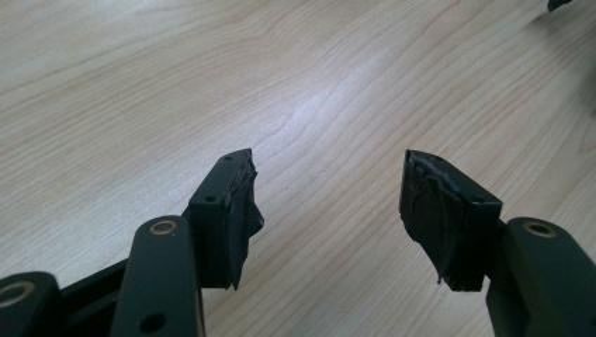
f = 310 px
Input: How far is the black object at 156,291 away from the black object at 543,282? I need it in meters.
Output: 0.083
